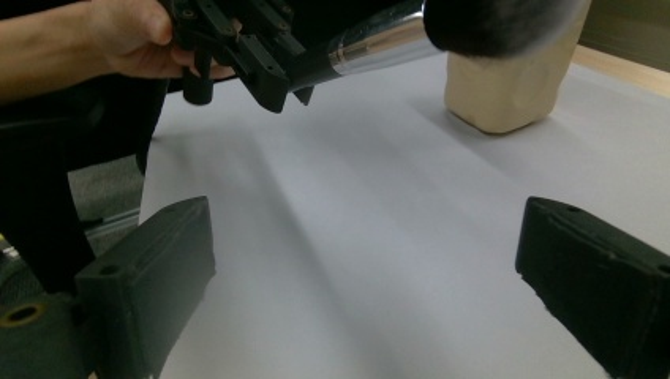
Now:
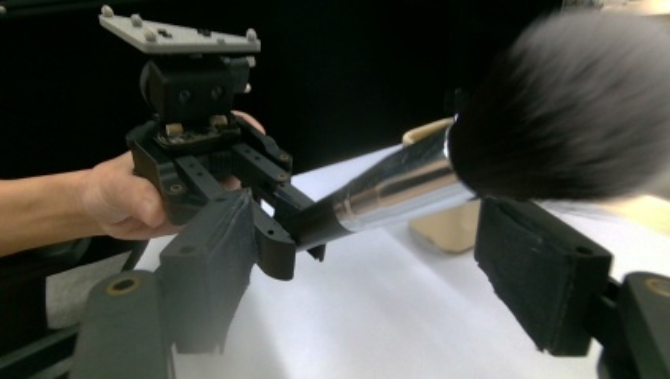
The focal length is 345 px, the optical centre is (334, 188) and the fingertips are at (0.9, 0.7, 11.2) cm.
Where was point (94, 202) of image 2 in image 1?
[101, 26]
